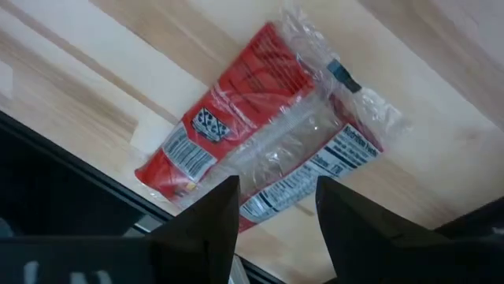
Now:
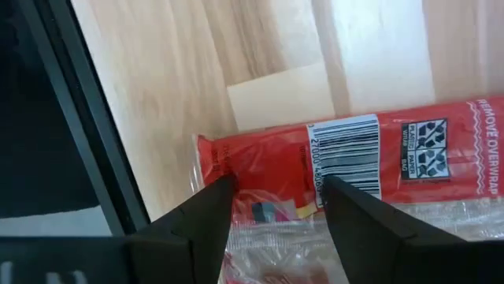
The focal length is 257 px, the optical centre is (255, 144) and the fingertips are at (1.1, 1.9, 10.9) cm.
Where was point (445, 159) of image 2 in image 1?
[222, 124]
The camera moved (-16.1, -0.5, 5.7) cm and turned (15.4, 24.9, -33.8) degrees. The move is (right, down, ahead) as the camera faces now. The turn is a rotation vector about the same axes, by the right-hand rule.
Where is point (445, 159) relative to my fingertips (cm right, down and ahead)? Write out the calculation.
In image 1: (222, 124)
Lens distortion: small
Without the rotation = (222, 124) rotated by (-15.4, -24.9, 33.8) degrees = (99, 139)
Shift in x = 99 - 445 = -346 px
Pixels from centre = 99 - 255 = -156 px
Depth = (focal length · move right - pixels from centre · move ahead) / shift = (257 · (-16.1) - (-156) · 5.7) / (-346) = (-4137.7 - (-889.2)) / (-346) = -3248.5 / (-346) = 9.4 cm
Right of the camera = (x - centre x) · depth / focal length = (445 - 255) · 9.4 / 257 = 6.9 cm
Down from the camera = (y - centre y) · depth / focal length = (159 - 144) · 9.4 / 257 = 0.5 cm
From the fingertips = (right, down, depth) - fingertips = (6.9, 0.5, 9.4) - (1.1, 1.9, 10.9) = (5.8, -1.4, -1.5) cm
Between the fingers? no
